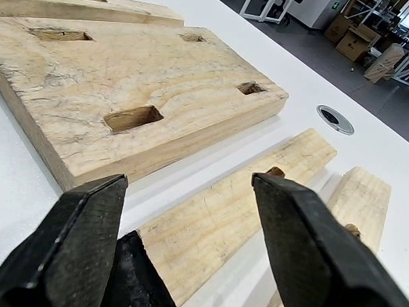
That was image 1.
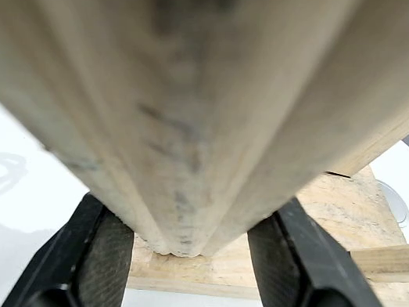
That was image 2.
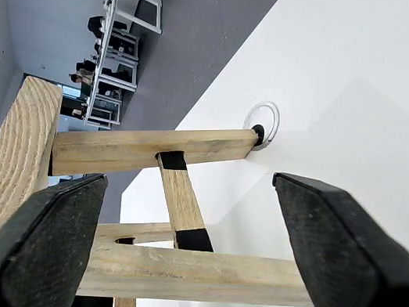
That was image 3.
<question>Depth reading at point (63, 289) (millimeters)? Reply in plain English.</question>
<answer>About 65 millimetres.</answer>
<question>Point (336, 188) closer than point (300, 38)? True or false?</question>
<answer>True.</answer>
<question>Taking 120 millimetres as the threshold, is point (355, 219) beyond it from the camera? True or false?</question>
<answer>False.</answer>
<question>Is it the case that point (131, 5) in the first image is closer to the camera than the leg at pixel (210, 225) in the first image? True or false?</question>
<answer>False.</answer>
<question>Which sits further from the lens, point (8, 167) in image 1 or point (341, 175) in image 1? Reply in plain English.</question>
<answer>Point (341, 175) in image 1 lies farther out.</answer>
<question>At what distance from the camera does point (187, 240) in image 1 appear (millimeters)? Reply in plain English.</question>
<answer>Roughly 110 millimetres from the viewpoint.</answer>
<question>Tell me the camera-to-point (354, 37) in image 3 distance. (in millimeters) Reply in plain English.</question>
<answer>I'd estimate 228 millimetres.</answer>
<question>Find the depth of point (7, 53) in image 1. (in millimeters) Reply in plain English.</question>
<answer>It's about 138 millimetres away.</answer>
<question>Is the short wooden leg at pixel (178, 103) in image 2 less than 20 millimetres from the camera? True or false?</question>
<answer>False.</answer>
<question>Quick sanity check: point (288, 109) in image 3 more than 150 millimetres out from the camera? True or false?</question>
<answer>True.</answer>
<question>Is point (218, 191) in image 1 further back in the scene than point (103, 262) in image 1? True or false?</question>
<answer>True.</answer>
